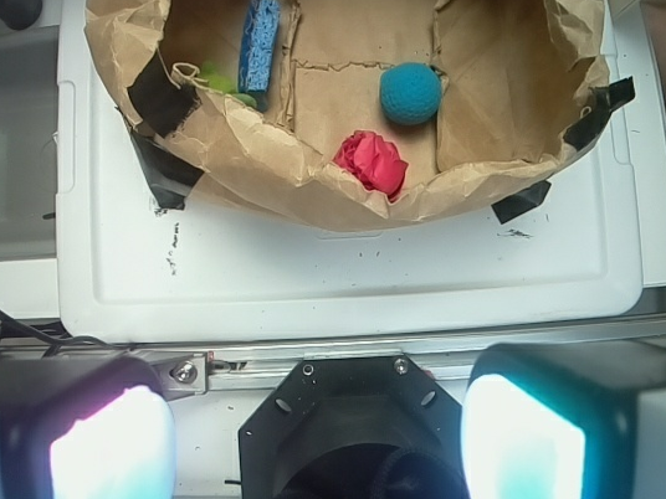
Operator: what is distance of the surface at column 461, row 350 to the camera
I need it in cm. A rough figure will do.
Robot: 28 centimetres
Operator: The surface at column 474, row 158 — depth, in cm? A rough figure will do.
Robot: 28 centimetres
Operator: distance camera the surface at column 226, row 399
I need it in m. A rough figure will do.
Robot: 0.27 metres
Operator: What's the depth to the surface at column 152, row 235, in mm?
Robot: 275 millimetres
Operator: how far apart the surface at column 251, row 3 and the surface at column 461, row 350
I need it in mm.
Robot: 270 millimetres
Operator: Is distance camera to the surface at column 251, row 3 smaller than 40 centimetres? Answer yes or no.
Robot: Yes
